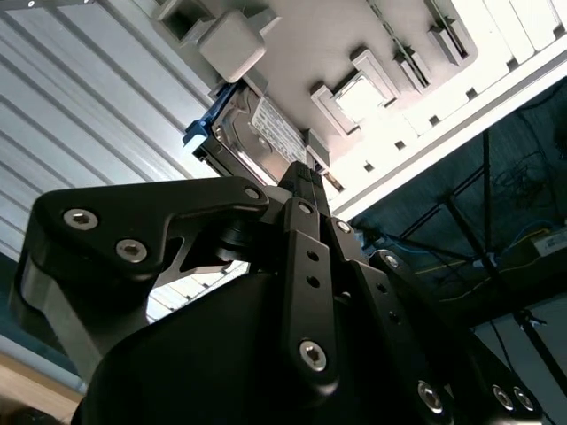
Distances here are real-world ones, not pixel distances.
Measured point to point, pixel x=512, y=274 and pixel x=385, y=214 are 25.9 inches apart.
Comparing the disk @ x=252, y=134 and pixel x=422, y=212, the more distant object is pixel x=422, y=212.
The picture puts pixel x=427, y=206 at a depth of 52.2 inches.
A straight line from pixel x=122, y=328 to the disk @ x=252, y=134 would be 7.6 inches long.
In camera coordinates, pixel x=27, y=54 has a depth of 13.3 inches.
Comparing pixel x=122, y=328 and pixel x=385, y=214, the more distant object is pixel x=385, y=214.
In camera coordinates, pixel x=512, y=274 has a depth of 58.9 inches.
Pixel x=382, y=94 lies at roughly 12.7 inches from the camera.
